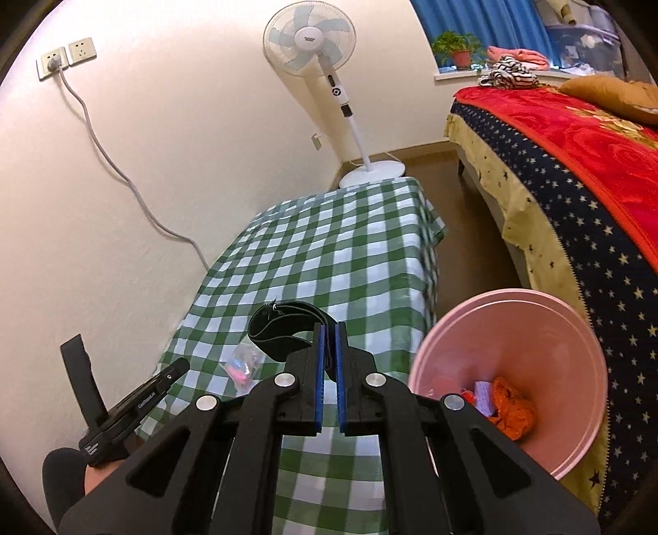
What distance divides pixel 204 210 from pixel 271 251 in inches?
8.79

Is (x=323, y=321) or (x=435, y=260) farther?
(x=435, y=260)

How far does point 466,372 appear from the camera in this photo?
35.3 cm

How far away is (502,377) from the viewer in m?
0.345

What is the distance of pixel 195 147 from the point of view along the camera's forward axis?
1.799ft

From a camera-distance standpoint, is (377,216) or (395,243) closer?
(395,243)

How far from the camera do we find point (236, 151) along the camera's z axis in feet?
2.295

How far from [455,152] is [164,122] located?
1527mm

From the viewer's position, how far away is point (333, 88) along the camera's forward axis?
3.471 ft

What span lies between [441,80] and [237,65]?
1112mm

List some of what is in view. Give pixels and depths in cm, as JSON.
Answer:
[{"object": "tablecloth", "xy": [350, 247], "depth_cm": 43.6}, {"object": "black strap", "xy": [284, 325], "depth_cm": 14.5}, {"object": "pink bin", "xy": [510, 329], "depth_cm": 28.3}]

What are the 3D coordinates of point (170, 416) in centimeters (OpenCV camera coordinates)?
(-25.3, 23.3, 29.5)

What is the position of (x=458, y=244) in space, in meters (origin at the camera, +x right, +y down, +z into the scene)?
(0.485, -0.097, 0.853)

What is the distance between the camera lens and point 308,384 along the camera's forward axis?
81 mm

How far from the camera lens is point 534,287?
0.340m

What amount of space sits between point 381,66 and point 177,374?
1590 mm

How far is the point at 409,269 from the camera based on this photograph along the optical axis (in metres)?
0.341

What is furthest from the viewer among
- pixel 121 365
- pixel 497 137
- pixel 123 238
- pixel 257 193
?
pixel 257 193
